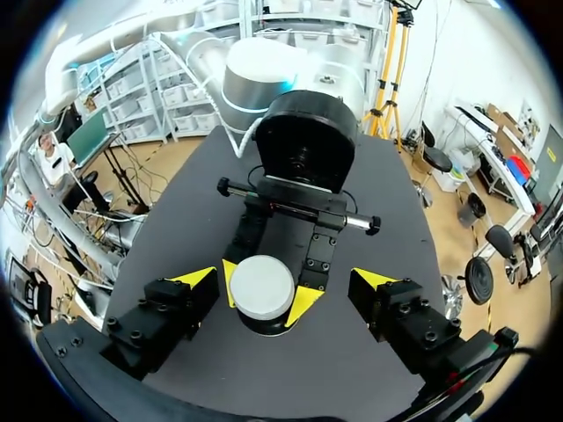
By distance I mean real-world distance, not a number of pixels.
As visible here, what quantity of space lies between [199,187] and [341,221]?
394 mm

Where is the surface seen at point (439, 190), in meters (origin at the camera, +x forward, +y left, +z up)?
(1.562, -1.749, 0.202)

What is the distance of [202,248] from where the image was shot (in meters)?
0.32

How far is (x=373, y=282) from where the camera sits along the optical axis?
0.08m

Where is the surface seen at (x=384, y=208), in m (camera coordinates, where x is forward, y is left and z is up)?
(0.381, -0.227, -0.002)

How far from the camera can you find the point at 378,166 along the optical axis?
47.6 cm

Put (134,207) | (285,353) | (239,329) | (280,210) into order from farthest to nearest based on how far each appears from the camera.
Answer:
(134,207), (239,329), (285,353), (280,210)

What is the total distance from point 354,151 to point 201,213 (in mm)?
358

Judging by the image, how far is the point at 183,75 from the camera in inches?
63.32

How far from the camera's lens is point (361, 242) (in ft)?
1.08

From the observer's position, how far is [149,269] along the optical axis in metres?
0.29

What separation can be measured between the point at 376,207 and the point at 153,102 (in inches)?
106.18

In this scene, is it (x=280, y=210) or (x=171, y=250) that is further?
(x=171, y=250)

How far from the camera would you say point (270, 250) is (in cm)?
32.3

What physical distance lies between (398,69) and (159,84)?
2673mm

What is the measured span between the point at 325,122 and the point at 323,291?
0.361 ft

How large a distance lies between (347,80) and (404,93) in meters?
2.32

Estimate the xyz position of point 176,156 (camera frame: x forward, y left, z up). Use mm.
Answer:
(1827, 1268, 605)

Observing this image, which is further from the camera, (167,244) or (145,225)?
(145,225)

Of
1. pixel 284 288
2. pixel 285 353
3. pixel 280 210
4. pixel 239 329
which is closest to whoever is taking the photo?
pixel 284 288

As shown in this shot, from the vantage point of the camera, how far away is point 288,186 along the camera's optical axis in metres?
0.15

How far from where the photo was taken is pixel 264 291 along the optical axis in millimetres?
98

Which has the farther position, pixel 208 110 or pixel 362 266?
pixel 208 110
